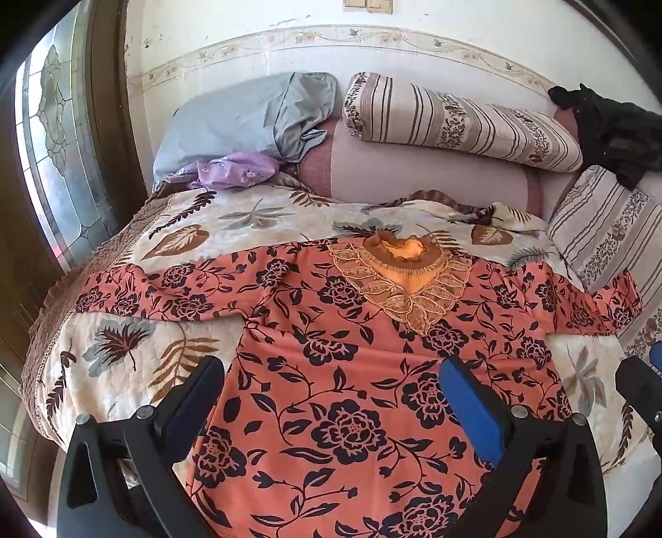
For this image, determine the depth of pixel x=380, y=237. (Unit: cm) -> 48.4
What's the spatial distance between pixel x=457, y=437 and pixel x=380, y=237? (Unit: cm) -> 37.5
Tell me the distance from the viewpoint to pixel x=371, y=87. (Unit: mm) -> 488
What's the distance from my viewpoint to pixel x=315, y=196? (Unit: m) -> 0.646
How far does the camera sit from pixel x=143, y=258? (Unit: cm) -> 45.4
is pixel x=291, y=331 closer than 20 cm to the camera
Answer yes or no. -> No.
